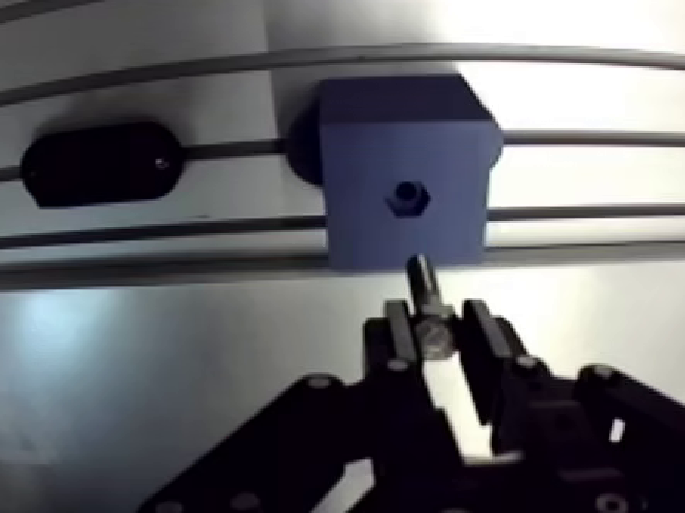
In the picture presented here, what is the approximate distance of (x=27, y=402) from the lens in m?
0.430

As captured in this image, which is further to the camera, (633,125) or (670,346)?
(670,346)

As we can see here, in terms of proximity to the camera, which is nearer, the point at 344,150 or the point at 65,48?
the point at 344,150

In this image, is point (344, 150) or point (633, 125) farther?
point (633, 125)

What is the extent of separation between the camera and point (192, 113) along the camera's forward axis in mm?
314

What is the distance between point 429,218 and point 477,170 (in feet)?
0.104

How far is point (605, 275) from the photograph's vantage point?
1.191ft

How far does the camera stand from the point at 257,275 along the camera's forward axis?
36.3 cm

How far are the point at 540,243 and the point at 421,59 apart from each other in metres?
0.141

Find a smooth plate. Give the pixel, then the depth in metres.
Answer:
[143, 388], 0.418 metres

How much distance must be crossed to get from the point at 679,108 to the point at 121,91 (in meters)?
0.325

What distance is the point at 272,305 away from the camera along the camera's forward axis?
37.3 centimetres

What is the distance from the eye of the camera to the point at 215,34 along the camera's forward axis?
289 mm

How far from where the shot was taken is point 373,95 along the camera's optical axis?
0.277 metres

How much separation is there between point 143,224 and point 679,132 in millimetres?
338

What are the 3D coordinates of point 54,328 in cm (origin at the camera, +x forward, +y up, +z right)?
(38.3, -5.0, -20.3)

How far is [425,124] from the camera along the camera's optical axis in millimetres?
246

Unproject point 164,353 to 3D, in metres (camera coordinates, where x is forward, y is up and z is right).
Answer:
(0.396, -0.067, -0.123)
